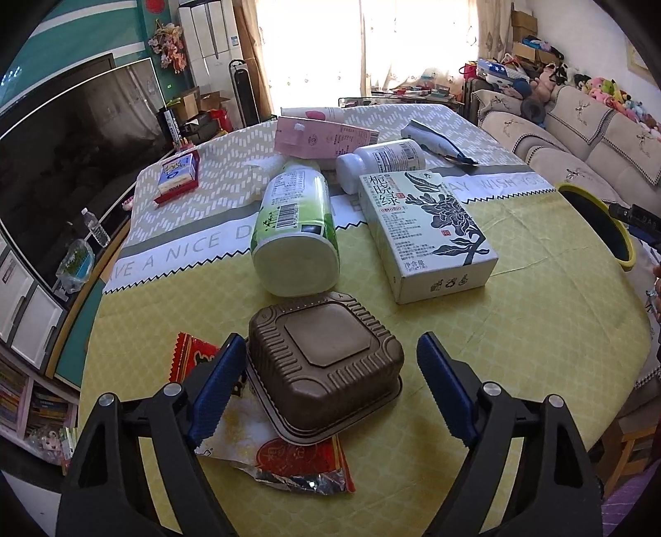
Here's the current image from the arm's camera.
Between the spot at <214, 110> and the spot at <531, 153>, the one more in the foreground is the spot at <531, 153>.
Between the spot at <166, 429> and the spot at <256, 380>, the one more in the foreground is the spot at <166, 429>.
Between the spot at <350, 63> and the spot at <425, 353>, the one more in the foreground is the spot at <425, 353>.
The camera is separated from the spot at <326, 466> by 8.6 cm.
